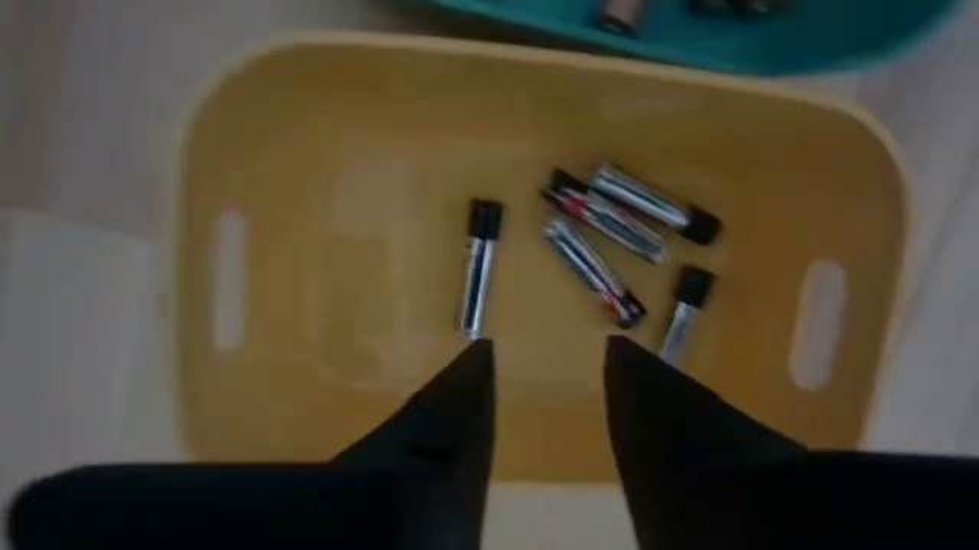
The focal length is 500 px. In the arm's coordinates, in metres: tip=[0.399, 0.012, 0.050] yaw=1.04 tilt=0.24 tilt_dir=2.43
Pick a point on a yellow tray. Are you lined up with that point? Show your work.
Yellow tray: at (358, 129)
Spot straight below the gripper: (519, 314)
Error right in the picture: about -0.049 m
Error up in the picture: about 0.058 m
Picture right, in the arm's axes = (cos(yaw), sin(yaw)) = (cos(1.04), sin(1.04)) = (0.506, 0.862)
Picture up, in the arm's axes = (-sin(yaw), cos(yaw)) = (-0.862, 0.506)
Move = error right * picture right + error up * picture up = -0.049 * (0.506, 0.862) + 0.058 * (-0.862, 0.506) = (-0.075, -0.013) m
Target = tip + move = (0.399, 0.012) + (-0.075, -0.013) = (0.324, -0.001) m
Distance to move = sqrt((-0.075)^2 + (-0.013)^2) = 0.076 m
Lined up (within 0.02 m)? 0.076 >= 0.02, so no
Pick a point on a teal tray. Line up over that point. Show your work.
Teal tray: at (828, 35)
Spot straight below the gripper: (519, 314)
Error right in the picture: about 0.082 m
Error up in the picture: about 0.081 m
Picture right, in the arm's axes = (cos(yaw), sin(yaw)) = (cos(1.04), sin(1.04)) = (0.506, 0.862)
Picture up, in the arm's axes = (-sin(yaw), cos(yaw)) = (-0.862, 0.506)
Move = error right * picture right + error up * picture up = 0.082 * (0.506, 0.862) + 0.081 * (-0.862, 0.506) = (-0.028, 0.112) m
Target = tip + move = (0.399, 0.012) + (-0.028, 0.112) = (0.371, 0.124) m
Distance to move = sqrt((-0.028)^2 + 0.112^2) = 0.115 m
Lined up already (within 0.02 m)? 0.115 >= 0.02, so no
